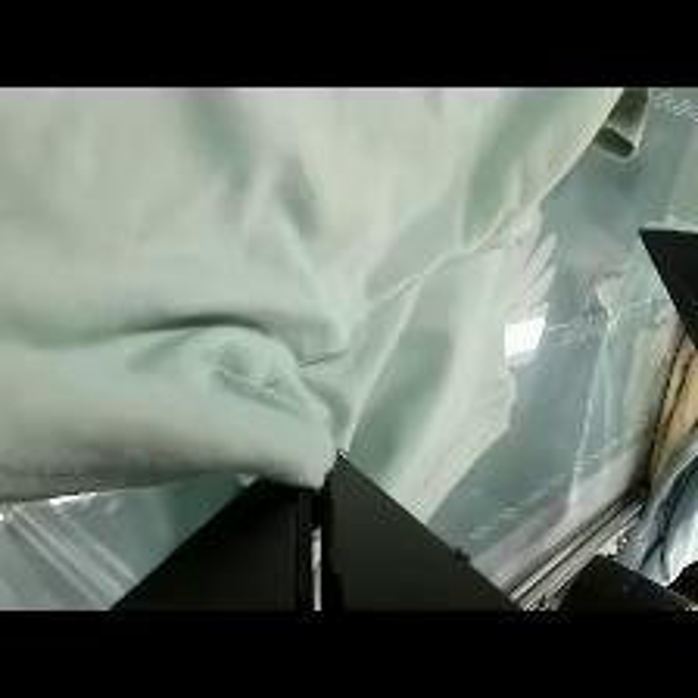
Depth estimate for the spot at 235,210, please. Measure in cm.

About 17.7 cm

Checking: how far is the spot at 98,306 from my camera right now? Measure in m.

About 0.153 m

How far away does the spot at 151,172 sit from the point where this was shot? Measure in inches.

About 6.2 in

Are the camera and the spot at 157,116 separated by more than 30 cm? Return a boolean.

False

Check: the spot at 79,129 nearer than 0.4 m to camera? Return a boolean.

True

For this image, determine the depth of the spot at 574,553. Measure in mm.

About 519 mm

